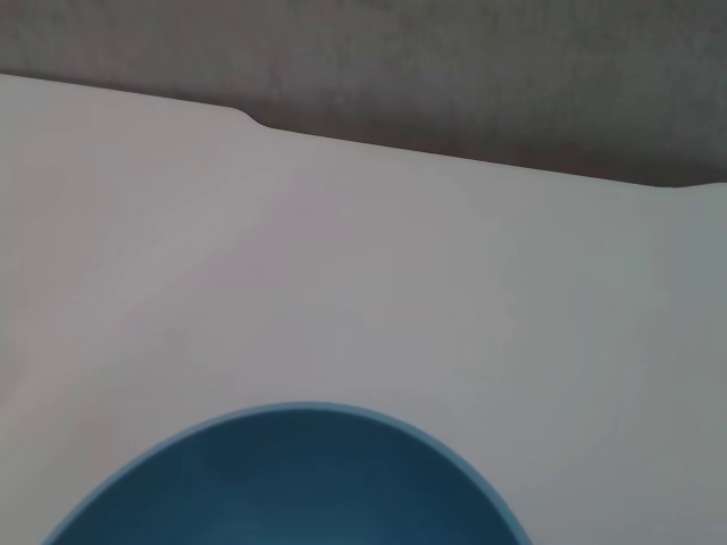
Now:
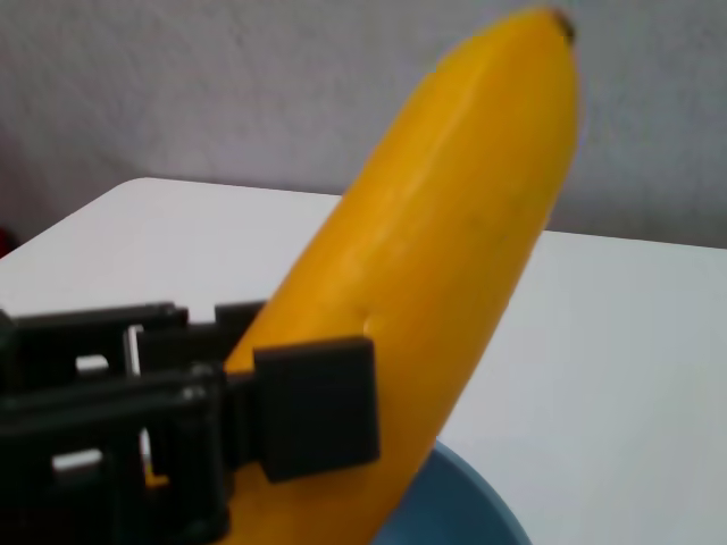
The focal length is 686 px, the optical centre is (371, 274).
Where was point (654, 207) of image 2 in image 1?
[460, 125]
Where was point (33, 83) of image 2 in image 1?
out of view
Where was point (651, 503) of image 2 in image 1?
[398, 380]
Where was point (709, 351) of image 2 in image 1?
[480, 253]
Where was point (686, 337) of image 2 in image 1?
[463, 241]
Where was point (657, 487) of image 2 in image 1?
[406, 367]
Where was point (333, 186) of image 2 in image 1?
[156, 87]
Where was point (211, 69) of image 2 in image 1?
out of view
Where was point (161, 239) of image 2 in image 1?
out of view
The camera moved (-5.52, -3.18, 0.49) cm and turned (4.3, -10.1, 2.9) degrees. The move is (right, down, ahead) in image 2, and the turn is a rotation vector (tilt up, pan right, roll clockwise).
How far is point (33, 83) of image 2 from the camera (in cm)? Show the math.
Match in image 1: out of view, so can't triangulate
Depth by eye ~ 85.4 cm
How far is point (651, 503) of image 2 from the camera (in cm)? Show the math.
Match in image 1: (398, 380)
Lens distortion: small
Without the rotation = (398, 380) rotated by (-4.3, 10.1, -2.9) degrees = (530, 432)
Disparity in x = 530 - 651 = -121 px
Pixels from centre = 530 - 371 = 159 px
Depth = (focal length * move right - pixels from centre * move ahead) / disparity = (686 * (-5.52) - 159 * 0.49) / (-121) = (-3786.72 - 77.91) / (-121) = -3864.63 / (-121) = 31.9 cm
